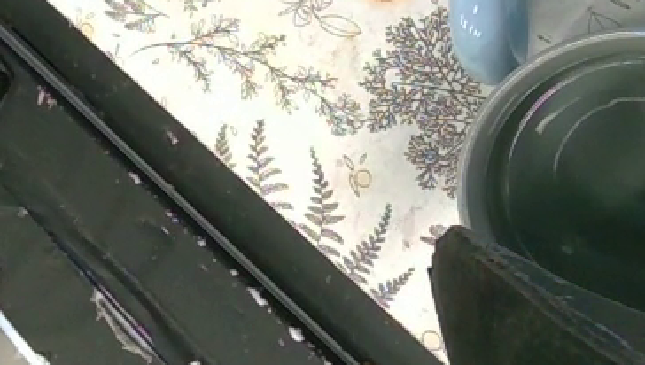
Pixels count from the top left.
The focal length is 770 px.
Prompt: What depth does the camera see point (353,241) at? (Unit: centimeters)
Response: Estimated at 34.1 centimeters.

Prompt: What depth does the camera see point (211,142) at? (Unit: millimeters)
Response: 368 millimeters, roughly.

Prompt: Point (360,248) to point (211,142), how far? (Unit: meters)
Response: Around 0.089 meters.

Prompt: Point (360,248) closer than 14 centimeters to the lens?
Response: no

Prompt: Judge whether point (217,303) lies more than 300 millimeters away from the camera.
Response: yes

